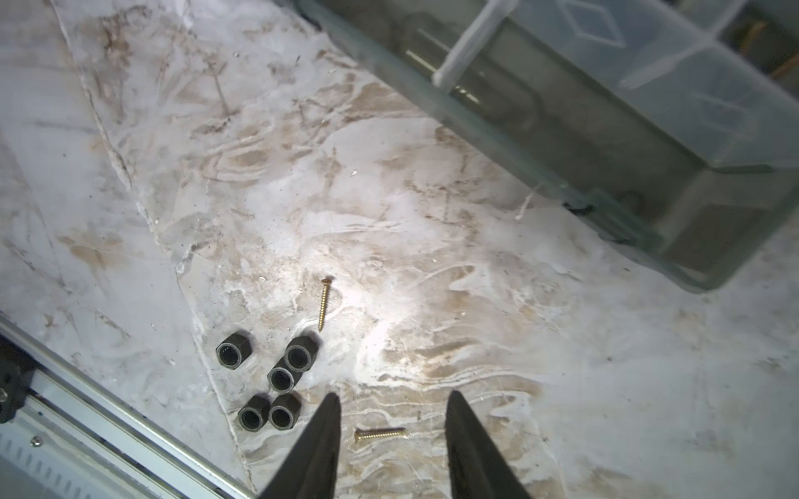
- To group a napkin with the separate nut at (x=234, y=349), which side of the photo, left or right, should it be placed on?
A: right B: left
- B
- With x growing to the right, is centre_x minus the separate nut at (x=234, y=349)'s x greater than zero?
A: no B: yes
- B
